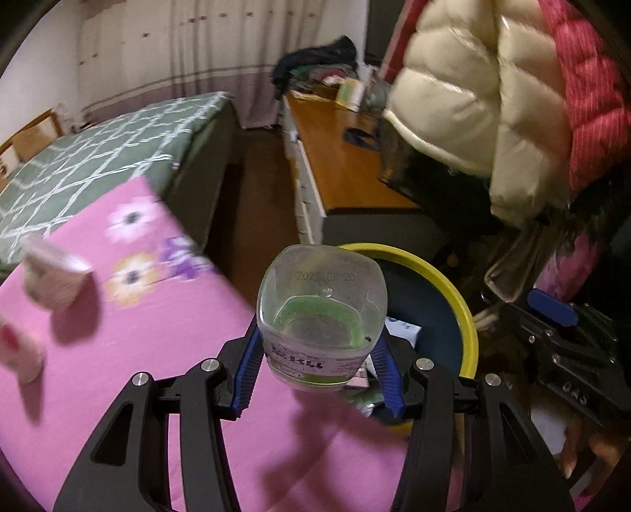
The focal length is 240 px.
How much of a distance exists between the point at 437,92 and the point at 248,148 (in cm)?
223.7

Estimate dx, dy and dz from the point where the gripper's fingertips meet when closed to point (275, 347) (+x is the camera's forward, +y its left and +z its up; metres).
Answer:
(-0.044, 0.014, 0.002)

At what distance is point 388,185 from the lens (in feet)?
2.129

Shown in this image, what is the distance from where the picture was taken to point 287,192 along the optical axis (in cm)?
167.4

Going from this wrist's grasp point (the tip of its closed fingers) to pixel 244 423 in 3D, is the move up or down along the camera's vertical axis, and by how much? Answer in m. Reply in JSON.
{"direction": "down", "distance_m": 0.071}

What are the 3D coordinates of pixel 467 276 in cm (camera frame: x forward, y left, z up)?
(51.6, -38.2, -4.1)

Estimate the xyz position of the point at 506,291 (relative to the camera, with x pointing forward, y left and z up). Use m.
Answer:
(0.326, -0.342, -0.055)

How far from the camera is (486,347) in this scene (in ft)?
1.359

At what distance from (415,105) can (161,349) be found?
45.9 centimetres

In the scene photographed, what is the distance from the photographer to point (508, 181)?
21.9cm

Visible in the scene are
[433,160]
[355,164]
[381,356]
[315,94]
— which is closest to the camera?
[381,356]

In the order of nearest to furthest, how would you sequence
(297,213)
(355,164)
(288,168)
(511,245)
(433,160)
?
(511,245) < (433,160) < (355,164) < (297,213) < (288,168)

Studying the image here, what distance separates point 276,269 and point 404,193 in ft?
2.055

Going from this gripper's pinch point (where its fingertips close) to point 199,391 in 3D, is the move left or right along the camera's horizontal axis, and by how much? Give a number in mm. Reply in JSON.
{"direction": "left", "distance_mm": 34}

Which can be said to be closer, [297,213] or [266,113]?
[297,213]

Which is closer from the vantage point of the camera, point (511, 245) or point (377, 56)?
point (511, 245)

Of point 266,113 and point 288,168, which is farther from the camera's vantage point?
point 266,113

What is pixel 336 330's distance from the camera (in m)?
0.082

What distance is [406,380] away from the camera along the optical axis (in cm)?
6.9

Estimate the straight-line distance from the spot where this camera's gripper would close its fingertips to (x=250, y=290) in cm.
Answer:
102.8

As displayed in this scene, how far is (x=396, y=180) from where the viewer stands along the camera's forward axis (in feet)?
2.043

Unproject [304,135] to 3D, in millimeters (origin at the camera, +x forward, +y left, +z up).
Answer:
(893, 34, 505)

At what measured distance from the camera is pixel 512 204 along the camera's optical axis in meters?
0.231

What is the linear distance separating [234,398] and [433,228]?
71.1cm

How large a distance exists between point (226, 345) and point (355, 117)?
1380 millimetres

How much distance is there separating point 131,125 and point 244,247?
121.6cm

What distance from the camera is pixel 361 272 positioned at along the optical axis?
9.6 cm
